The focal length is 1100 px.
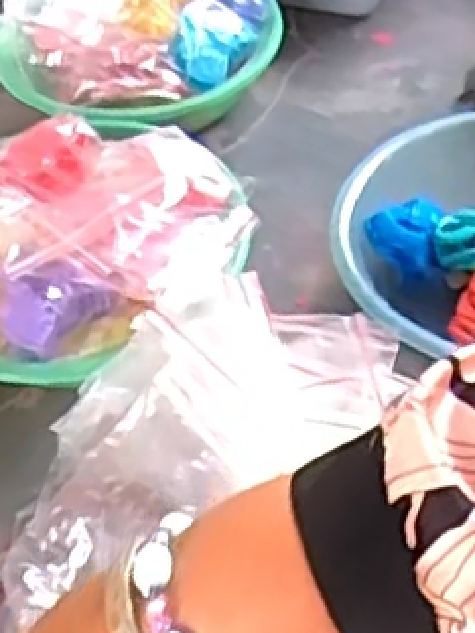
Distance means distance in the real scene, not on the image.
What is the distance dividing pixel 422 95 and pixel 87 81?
29.8cm

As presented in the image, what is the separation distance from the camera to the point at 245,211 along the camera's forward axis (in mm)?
753

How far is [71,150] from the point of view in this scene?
0.770 m

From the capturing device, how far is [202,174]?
2.483ft

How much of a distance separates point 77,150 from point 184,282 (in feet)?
0.452

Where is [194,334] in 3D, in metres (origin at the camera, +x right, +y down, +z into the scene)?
(-0.024, 0.009, 0.610)

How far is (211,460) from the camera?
569 mm

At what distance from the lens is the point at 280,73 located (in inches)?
38.73

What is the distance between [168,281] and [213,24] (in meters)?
0.282

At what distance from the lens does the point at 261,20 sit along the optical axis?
927mm

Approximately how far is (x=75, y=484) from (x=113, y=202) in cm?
21.0

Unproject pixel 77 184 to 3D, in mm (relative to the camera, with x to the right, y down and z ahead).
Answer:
(-110, -91, 755)

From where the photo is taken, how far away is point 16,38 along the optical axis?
0.927 meters

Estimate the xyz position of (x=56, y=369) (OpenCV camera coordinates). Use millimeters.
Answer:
(-112, 32, 695)

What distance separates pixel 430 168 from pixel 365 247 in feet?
0.335

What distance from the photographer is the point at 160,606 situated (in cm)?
35.7

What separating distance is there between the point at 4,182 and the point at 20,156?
1.12 inches

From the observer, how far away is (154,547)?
0.375m
